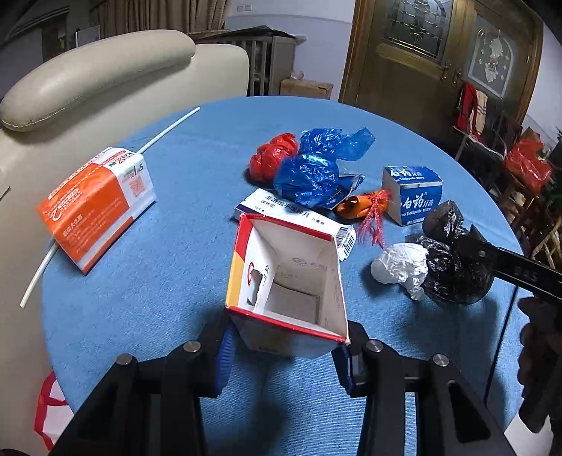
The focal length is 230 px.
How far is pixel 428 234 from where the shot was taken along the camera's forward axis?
0.735ft

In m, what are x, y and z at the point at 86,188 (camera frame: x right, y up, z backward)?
(-0.182, 0.041, -0.158)

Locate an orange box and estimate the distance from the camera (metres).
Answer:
(97, 204), 0.167 metres

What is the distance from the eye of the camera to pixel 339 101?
2.204 m

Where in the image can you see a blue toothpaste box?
(412, 197)

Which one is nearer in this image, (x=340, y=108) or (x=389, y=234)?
(x=389, y=234)

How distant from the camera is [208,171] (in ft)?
0.992

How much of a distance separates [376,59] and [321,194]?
2479mm

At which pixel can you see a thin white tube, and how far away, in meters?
[168, 131], 0.399 meters

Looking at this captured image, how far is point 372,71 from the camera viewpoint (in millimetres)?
1866

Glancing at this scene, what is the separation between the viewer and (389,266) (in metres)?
0.176

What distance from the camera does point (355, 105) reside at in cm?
221.1

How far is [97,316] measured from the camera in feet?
0.478

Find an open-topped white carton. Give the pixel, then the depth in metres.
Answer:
[292,283], 0.124 metres

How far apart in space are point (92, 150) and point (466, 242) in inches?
23.74

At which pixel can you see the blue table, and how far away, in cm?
(160, 287), 17.7 cm

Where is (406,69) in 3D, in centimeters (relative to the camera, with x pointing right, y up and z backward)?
(127.7, 166.0, -169.6)

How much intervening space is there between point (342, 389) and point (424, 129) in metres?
2.784

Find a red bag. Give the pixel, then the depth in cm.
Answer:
[273, 157], 25.6 cm

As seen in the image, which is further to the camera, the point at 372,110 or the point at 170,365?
the point at 372,110

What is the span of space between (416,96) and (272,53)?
1543 mm

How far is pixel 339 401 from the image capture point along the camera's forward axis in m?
0.126

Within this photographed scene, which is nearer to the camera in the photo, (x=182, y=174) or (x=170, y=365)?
(x=170, y=365)
